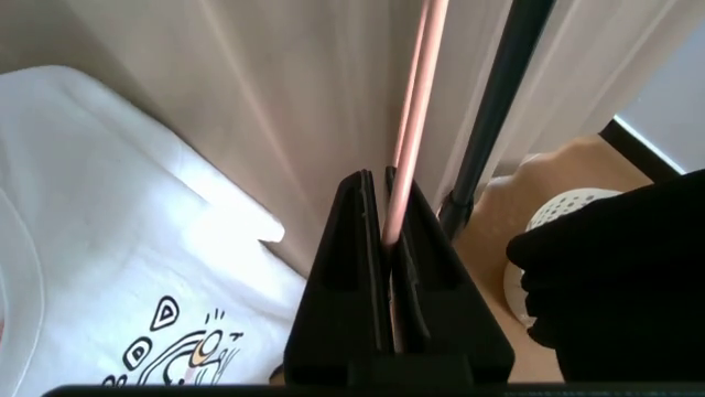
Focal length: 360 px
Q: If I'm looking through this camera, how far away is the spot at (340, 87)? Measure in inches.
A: Maybe 17.0 in.
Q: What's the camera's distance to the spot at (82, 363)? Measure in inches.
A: The camera is 10.1 in from the spot at (82, 363).
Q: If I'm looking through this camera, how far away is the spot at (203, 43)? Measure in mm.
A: It's about 339 mm away.
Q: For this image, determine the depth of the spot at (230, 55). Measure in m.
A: Looks like 0.391 m.
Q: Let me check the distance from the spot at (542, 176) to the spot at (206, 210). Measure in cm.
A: That's roughly 123.9 cm.
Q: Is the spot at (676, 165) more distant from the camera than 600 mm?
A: yes
